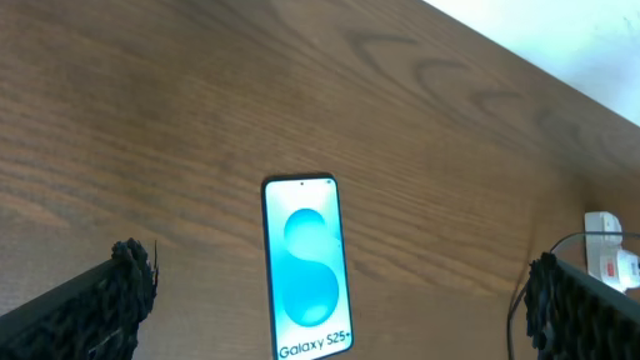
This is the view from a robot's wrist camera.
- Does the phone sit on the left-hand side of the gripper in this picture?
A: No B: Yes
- B: Yes
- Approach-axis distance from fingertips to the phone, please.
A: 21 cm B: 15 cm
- A: 21 cm
